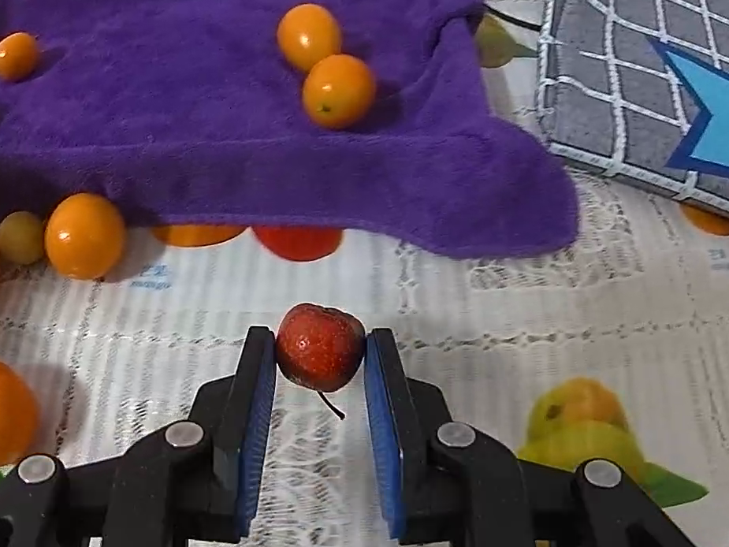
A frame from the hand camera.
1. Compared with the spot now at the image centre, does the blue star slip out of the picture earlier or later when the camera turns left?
earlier
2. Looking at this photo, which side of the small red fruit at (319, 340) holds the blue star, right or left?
right
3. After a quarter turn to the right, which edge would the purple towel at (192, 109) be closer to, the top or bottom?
top
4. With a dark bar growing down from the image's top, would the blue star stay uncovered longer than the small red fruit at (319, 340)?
no
